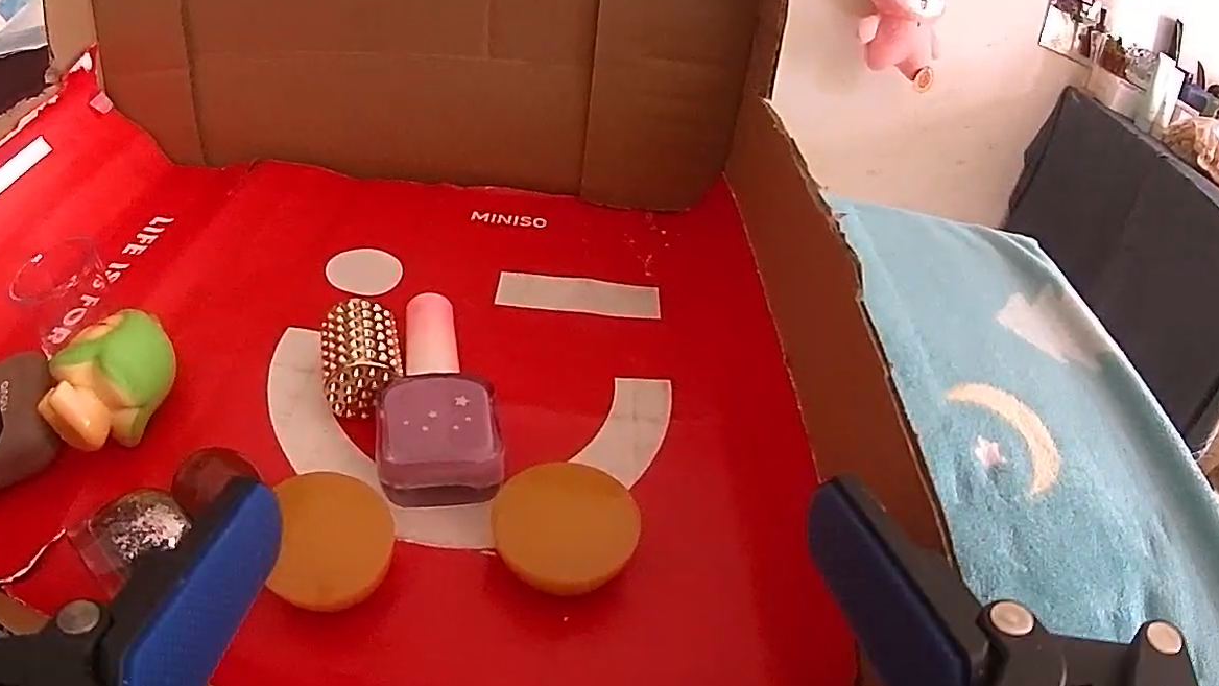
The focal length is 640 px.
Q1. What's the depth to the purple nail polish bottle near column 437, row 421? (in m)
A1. 0.17 meters

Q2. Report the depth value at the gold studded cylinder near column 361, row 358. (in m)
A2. 0.19 meters

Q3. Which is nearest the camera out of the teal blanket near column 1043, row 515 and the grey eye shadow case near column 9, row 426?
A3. The grey eye shadow case

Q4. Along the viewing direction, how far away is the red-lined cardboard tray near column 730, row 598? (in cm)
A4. 15 centimeters

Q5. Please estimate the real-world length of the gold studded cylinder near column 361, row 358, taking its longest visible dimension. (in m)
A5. 0.04 meters

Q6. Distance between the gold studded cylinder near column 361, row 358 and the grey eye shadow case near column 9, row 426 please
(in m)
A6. 0.12 meters

